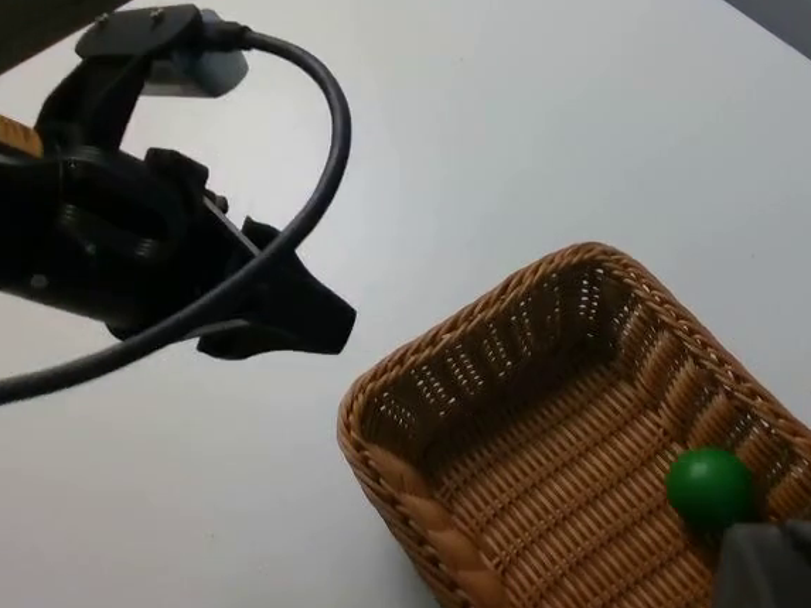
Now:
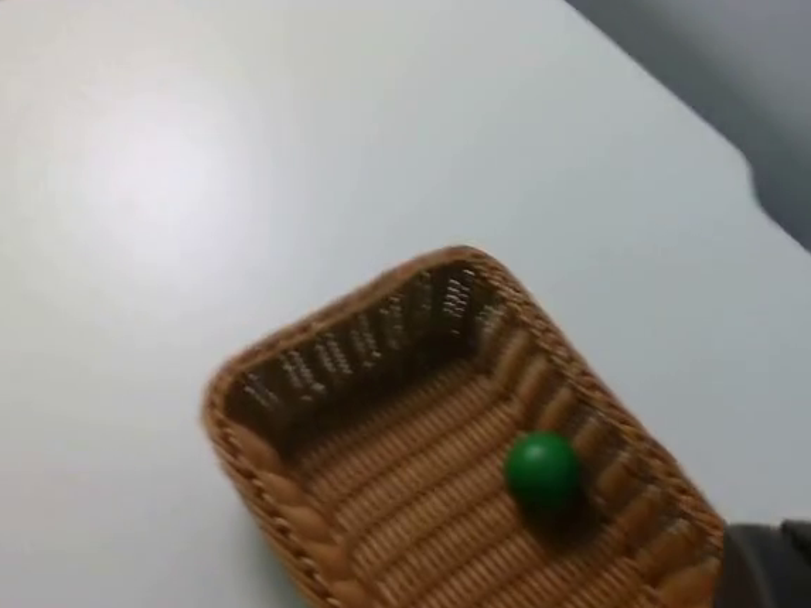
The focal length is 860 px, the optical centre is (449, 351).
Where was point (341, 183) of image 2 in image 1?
[460, 185]
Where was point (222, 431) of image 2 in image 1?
[361, 455]
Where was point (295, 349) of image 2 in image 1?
[425, 364]
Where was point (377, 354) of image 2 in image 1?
[510, 363]
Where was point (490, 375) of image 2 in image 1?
[633, 381]
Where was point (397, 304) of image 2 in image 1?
[525, 310]
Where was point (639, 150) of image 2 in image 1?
[780, 122]
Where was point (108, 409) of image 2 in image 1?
[243, 436]
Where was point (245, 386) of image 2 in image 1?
[380, 405]
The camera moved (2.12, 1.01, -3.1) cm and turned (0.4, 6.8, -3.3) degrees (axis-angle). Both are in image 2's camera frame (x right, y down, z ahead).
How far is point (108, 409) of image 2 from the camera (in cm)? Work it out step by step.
In image 1: (243, 436)
Lens distortion: small
Corrected for the turn = (243, 436) rotated by (-0.4, -6.8, 3.3) degrees = (126, 430)
Disparity in y = 430 - 409 = 21 px
Pixels from centre = 430 - 351 = 79 px
Depth = (focal length * move down - pixels from centre * move ahead) / disparity = (860 * 1.01 - 79 * (-3.1)) / 21 = (868.6 - (-244.9)) / 21 = 1113.5 / 21 = 53.0 cm
